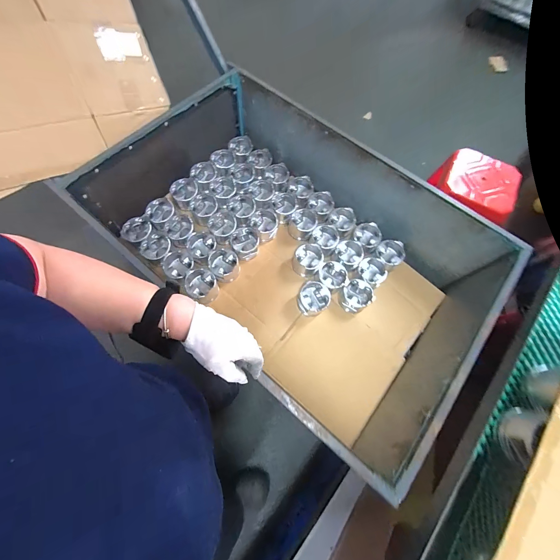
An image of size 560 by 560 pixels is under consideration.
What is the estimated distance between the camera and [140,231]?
1.018 meters

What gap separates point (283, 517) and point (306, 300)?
0.934m

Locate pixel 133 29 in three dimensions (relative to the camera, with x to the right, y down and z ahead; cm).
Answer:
(-46.0, -78.5, 82.9)

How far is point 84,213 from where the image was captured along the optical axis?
2.414ft

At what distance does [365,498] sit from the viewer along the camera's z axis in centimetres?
77.7

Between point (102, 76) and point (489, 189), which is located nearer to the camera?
point (102, 76)

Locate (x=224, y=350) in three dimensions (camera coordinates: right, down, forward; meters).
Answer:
(-0.077, 0.097, 0.364)

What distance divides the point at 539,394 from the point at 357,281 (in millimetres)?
540

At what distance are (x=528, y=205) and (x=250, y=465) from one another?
1.843m

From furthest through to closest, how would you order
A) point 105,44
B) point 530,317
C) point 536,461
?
1. point 105,44
2. point 530,317
3. point 536,461

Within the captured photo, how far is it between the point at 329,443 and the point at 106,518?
0.472 meters

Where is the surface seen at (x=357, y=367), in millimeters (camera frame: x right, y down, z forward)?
(279, 316, 954)

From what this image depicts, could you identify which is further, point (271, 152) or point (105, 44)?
point (271, 152)

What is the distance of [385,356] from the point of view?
95.1cm

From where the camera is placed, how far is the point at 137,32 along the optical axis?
821mm

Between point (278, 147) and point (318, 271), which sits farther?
point (278, 147)

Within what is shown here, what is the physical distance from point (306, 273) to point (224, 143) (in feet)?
2.158

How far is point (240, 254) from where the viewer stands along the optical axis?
96.4cm

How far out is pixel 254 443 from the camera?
124.3cm

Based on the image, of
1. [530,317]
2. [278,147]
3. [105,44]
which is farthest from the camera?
[278,147]

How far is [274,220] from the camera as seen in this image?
1.019 m

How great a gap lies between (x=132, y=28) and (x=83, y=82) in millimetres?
252

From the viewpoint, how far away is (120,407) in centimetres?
19.4
